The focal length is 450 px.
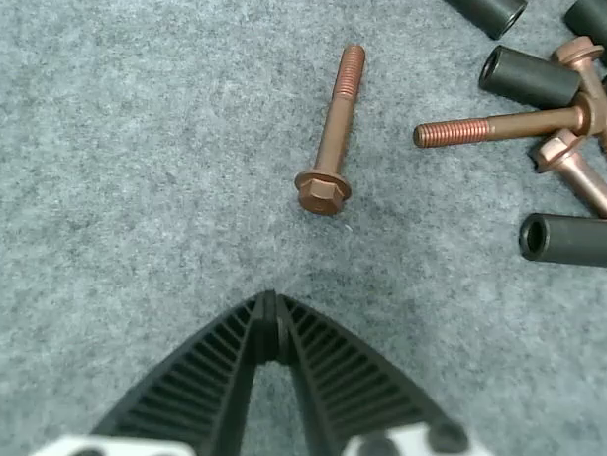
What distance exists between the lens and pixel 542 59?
7.20 inches

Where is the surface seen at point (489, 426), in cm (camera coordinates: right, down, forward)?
(6.4, 6.8, 15.3)

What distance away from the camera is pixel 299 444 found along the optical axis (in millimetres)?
145

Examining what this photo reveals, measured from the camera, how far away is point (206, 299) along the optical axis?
0.156m

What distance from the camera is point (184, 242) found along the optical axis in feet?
0.531

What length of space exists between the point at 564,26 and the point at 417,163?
0.106m

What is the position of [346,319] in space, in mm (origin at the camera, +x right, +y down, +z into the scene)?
(15, 33, 159)

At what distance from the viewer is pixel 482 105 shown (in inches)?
7.54

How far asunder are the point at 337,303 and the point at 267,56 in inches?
4.21

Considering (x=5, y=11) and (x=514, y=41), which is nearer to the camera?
(x=5, y=11)

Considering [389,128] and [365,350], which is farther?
[389,128]

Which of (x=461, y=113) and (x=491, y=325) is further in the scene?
(x=461, y=113)

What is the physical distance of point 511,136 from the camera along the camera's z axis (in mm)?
181

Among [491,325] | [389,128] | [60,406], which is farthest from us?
[389,128]

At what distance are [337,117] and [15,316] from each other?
13.3 centimetres

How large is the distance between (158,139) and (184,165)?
15mm

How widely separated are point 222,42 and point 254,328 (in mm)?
129

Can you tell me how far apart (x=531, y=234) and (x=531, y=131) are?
43mm

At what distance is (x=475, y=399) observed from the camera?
6.12 inches

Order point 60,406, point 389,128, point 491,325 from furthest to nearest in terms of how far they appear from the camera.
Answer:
point 389,128
point 491,325
point 60,406

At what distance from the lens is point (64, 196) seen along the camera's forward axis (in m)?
0.162

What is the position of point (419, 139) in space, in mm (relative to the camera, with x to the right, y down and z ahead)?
(46, -35, 177)

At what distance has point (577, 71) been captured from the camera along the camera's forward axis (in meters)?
0.182
